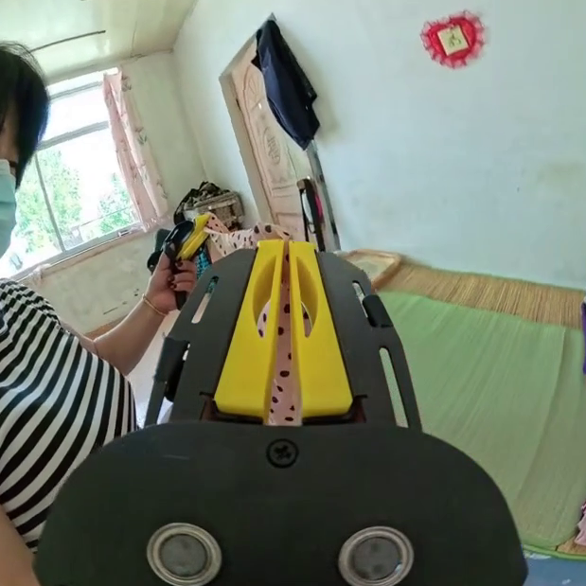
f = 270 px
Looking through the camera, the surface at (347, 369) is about 2.8 in away.
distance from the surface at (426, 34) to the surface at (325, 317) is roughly 75.2 in
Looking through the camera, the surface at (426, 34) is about 38.1 in away.
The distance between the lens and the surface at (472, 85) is 39.3 in.
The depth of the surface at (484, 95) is 38.8 in.
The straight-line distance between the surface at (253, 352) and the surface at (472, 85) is 70.9 in.
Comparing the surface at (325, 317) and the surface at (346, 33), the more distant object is the surface at (346, 33).
